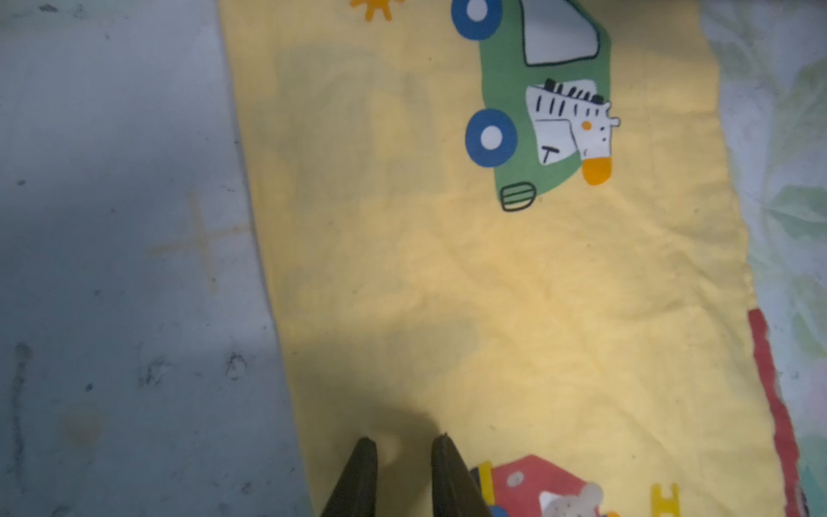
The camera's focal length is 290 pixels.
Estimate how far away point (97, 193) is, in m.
0.091
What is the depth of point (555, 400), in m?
0.101
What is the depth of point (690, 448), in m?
0.108
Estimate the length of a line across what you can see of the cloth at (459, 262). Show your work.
True span: about 18.5 cm
Edge pixels: (269, 292), (741, 220)
Apparent span = sqrt((741 - 269)^2 + (292 - 220)^2) = 477 px
